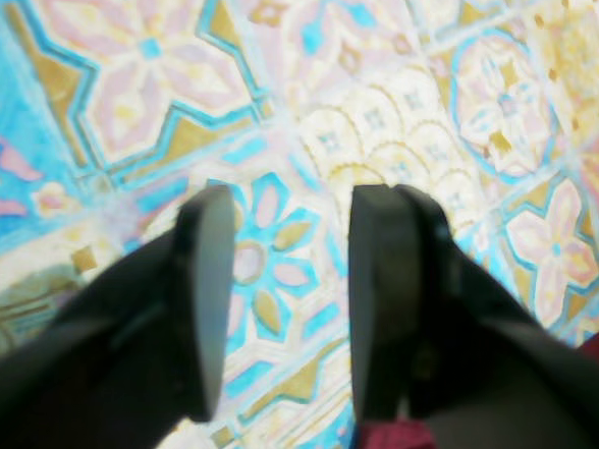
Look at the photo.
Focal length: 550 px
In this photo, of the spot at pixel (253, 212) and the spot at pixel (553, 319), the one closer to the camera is the spot at pixel (253, 212).
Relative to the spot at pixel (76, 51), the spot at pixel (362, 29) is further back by 6.7 centimeters.
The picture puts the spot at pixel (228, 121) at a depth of 22.7 centimeters.
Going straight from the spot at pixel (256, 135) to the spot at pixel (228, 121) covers 1.3 centimeters.
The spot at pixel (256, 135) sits 23.3 centimeters from the camera.
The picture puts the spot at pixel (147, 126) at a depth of 21.0 centimeters.
